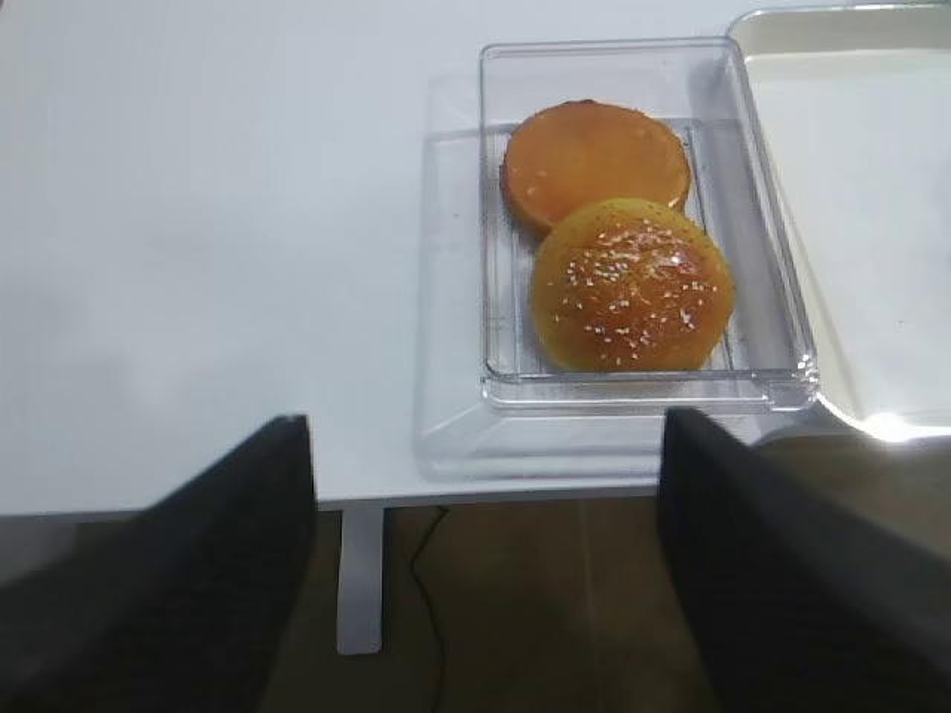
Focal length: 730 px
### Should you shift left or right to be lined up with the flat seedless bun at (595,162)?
Right.

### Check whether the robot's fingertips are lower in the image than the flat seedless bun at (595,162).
Yes.

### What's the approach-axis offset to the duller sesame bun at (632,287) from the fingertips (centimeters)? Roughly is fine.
18 cm.

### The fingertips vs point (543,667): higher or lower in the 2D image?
Higher.

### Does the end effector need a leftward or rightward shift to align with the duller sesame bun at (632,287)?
Right.

